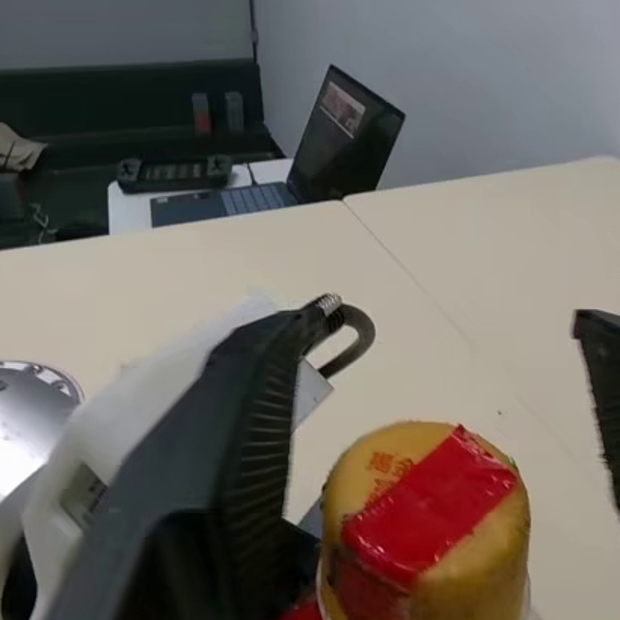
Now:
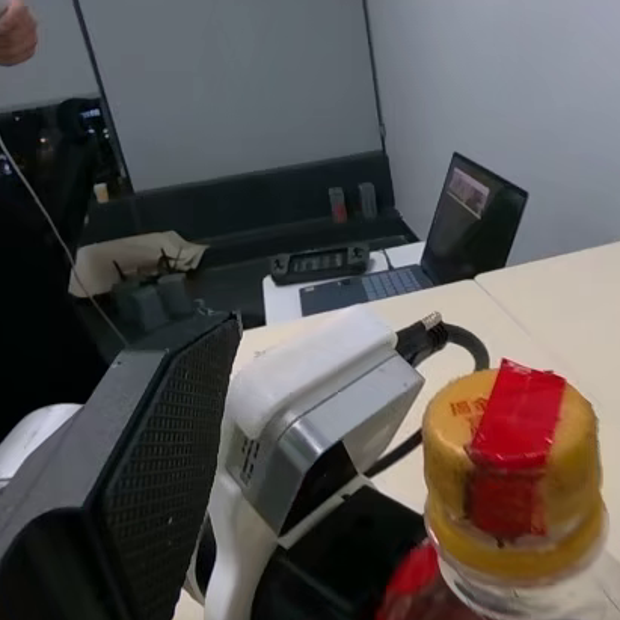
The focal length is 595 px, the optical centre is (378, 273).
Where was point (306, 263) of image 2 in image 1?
[160, 171]
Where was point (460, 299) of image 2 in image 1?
[329, 221]
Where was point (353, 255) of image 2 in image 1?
[213, 167]
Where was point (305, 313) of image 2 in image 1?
[155, 224]
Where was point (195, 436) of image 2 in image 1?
on the gripper
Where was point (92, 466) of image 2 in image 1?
on the gripper
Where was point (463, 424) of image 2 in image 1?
moved
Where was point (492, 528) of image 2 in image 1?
moved
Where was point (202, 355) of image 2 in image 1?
on the gripper
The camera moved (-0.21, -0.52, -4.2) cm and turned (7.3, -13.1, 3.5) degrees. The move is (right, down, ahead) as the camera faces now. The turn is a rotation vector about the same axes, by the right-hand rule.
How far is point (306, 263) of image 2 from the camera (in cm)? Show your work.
Match in image 1: (160, 171)
Lens distortion: small
Corrected for the turn = (160, 171) rotated by (-7.3, 13.1, -3.5) degrees = (303, 260)
Shift in x = 303 - 306 = -3 px, too small to triangulate
Depth ≈ 110.5 cm
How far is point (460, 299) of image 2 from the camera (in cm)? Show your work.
Match in image 1: (329, 221)
Lens distortion: small
Corrected for the turn = (329, 221) rotated by (-7.3, 13.1, -3.5) degrees = (465, 296)
Shift in x = 465 - 460 = 5 px, too small to triangulate
Depth ≈ 67.2 cm
